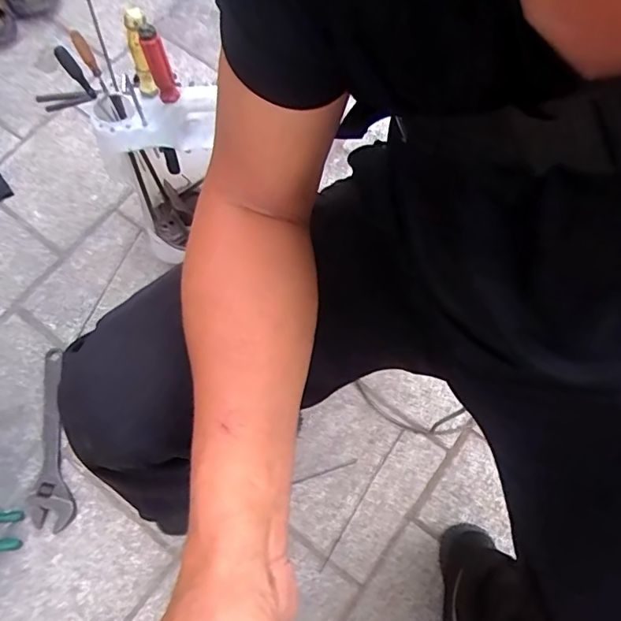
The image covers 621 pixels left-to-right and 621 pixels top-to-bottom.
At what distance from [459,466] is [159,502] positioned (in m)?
0.504

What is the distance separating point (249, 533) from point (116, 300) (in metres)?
0.753

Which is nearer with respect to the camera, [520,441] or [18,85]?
[520,441]

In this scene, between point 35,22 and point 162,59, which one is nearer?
point 162,59

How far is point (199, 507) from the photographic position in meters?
0.288

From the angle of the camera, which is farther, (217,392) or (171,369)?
(171,369)

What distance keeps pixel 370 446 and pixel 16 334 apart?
63.9 centimetres

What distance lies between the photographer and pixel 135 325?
401 mm

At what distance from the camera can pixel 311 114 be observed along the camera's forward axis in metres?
0.315

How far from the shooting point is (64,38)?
1122mm

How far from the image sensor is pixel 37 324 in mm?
929

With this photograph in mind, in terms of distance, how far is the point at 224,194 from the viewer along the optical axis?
1.185ft

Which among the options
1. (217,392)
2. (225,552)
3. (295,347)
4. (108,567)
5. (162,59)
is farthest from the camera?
(108,567)

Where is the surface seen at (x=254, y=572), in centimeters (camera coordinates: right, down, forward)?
(-2.9, 13.6, 27.3)

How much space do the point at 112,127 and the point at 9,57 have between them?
2.142 feet

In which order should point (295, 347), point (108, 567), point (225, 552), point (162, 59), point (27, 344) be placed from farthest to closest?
1. point (27, 344)
2. point (108, 567)
3. point (162, 59)
4. point (295, 347)
5. point (225, 552)

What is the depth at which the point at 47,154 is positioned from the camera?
103.1 cm

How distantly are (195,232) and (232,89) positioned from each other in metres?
0.101

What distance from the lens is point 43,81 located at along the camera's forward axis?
110.4 centimetres

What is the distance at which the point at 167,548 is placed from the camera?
82.3 centimetres

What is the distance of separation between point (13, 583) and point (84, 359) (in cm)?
60.2

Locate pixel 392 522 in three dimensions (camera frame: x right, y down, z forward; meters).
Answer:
(0.130, 0.335, 0.832)

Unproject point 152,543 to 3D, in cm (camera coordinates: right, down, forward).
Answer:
(-24.7, 36.4, 82.3)
